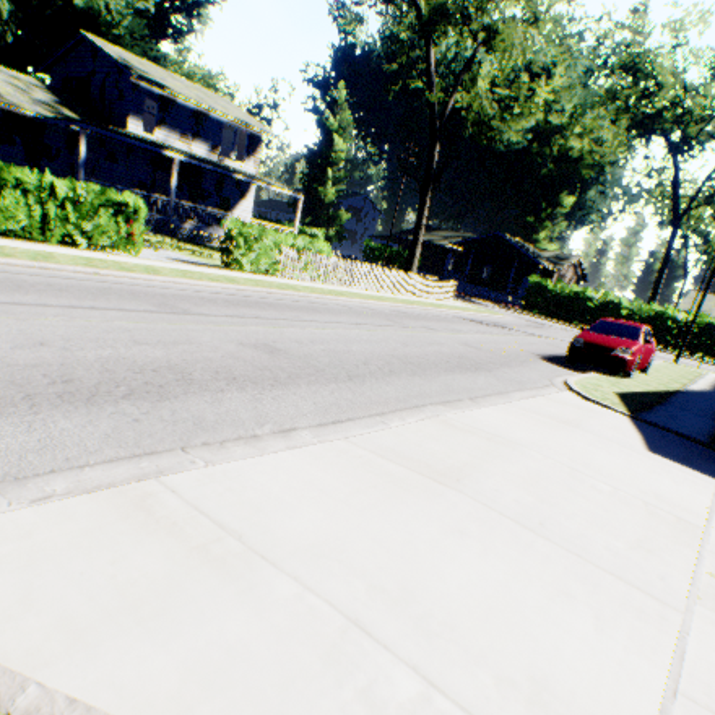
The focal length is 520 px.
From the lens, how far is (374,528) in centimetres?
358

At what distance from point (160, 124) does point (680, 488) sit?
3597 cm

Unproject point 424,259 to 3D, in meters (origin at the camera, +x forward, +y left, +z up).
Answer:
(66.05, -8.36, 11.69)

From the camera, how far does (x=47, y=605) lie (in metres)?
2.27

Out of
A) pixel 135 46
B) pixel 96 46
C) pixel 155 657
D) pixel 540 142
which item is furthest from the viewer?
pixel 540 142

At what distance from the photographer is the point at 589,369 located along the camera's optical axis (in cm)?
1658

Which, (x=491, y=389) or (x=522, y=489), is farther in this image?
(x=491, y=389)

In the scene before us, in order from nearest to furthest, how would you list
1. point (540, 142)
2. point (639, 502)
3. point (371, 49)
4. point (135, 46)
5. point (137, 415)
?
point (137, 415) < point (639, 502) < point (135, 46) < point (540, 142) < point (371, 49)

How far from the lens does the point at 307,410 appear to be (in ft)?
19.6

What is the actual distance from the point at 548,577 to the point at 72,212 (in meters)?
15.4

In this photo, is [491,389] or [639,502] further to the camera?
[491,389]

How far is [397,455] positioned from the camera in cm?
514

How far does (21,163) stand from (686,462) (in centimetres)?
3323

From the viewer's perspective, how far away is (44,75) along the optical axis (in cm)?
3871

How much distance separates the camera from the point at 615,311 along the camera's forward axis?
41977mm

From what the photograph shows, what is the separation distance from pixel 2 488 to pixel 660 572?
4.81 m

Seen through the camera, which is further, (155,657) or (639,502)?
(639,502)

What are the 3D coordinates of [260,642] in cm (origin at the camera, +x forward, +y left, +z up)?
(231, 46, -135)

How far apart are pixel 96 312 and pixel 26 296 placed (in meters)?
1.11

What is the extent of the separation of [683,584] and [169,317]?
8.40 m

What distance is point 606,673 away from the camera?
268 cm

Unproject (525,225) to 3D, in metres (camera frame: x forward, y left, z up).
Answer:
(76.95, -24.07, 18.37)

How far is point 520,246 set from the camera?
5469 centimetres
